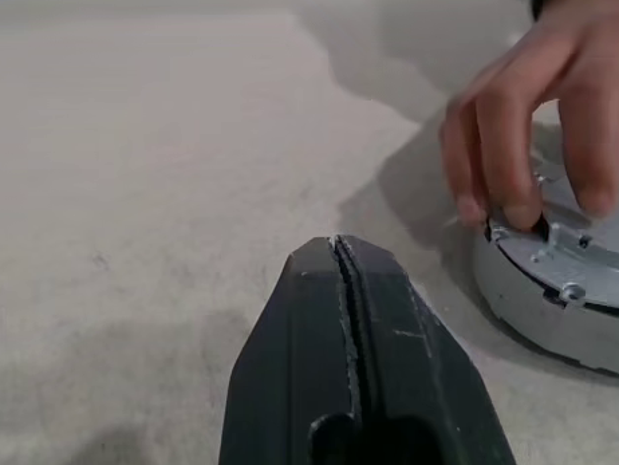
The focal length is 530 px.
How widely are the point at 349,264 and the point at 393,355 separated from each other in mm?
21

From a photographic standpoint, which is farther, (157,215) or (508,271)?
(157,215)

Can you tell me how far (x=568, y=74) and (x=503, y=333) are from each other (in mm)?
102

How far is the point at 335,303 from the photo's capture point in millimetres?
73

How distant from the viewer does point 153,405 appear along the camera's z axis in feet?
0.555

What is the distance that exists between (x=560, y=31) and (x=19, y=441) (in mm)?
250

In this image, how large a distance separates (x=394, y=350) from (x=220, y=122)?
0.942 feet

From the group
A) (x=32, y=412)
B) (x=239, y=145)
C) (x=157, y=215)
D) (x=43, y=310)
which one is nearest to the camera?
(x=32, y=412)

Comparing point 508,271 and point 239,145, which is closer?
point 508,271

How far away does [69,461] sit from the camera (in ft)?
0.502

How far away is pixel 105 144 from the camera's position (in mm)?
306

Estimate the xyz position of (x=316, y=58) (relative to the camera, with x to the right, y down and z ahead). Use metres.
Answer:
(0.006, -0.143, 0.423)

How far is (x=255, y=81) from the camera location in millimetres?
384

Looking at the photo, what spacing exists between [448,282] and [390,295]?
153 mm

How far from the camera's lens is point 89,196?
263 mm

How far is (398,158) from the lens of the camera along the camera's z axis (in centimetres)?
30.1

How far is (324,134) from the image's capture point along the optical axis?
32.2cm

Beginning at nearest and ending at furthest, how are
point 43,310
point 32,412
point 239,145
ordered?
point 32,412, point 43,310, point 239,145

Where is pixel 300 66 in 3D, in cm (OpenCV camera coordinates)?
(-0.7, -13.2, 40.9)

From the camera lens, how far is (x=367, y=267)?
8.1 cm

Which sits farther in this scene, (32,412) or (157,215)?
(157,215)

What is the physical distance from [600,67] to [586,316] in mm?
91

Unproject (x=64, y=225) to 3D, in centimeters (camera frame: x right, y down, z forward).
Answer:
(-11.6, -0.3, 24.2)
